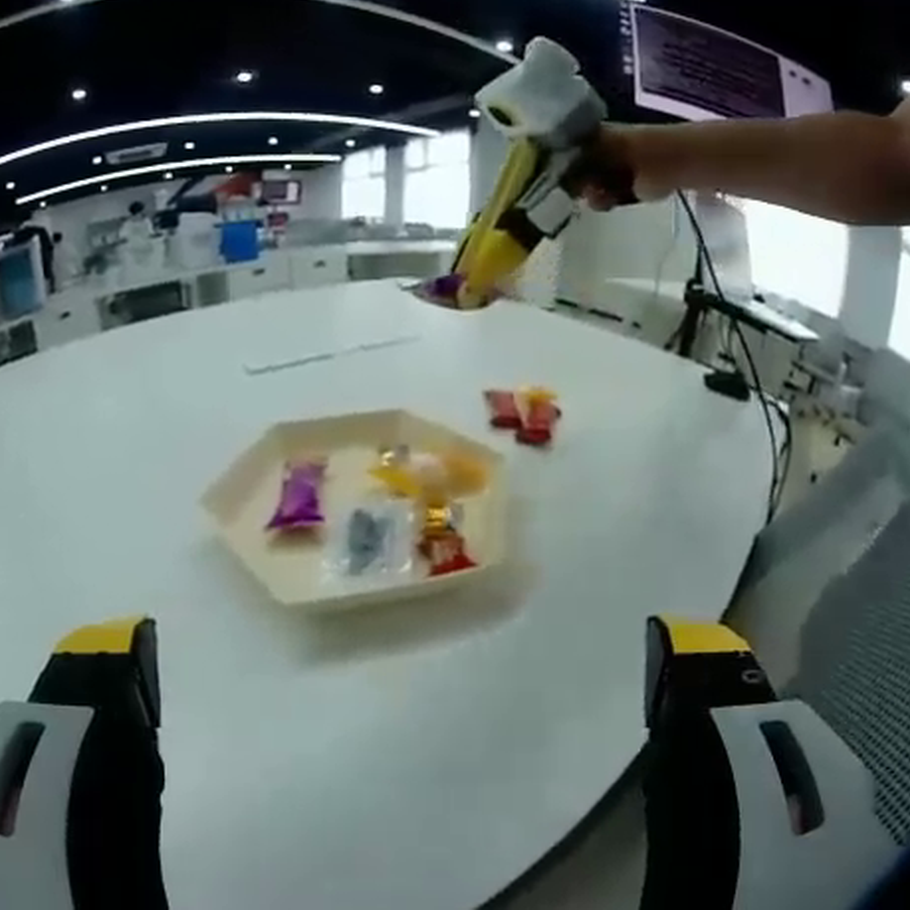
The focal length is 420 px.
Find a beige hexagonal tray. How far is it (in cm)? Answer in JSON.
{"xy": [292, 564], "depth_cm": 24.7}
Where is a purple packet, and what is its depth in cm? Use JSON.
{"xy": [300, 488], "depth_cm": 28.6}
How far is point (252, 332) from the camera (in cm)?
74.9
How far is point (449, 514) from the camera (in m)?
0.282
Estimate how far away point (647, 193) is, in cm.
24.0
